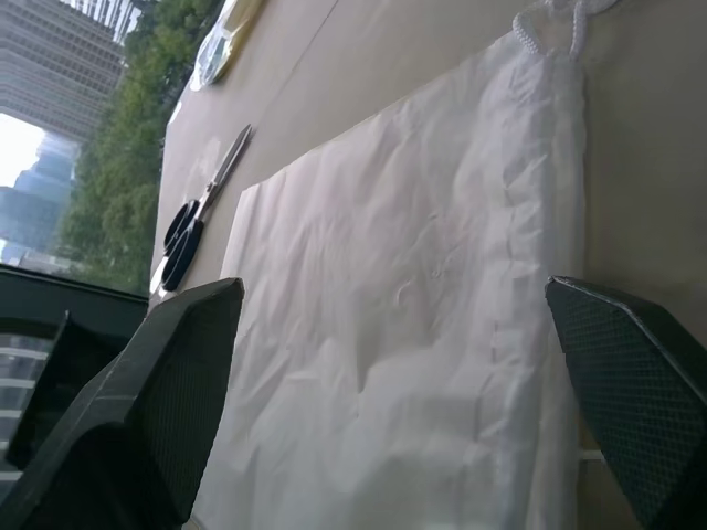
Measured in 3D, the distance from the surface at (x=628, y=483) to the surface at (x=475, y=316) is 5.5 centimetres.
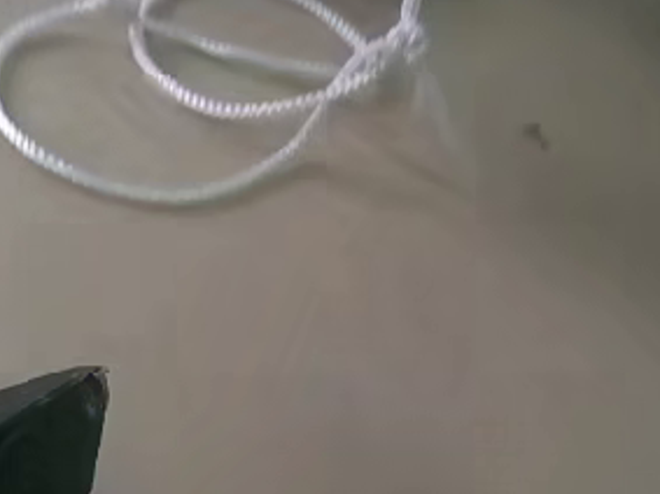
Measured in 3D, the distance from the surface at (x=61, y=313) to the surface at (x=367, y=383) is 5.3 centimetres.
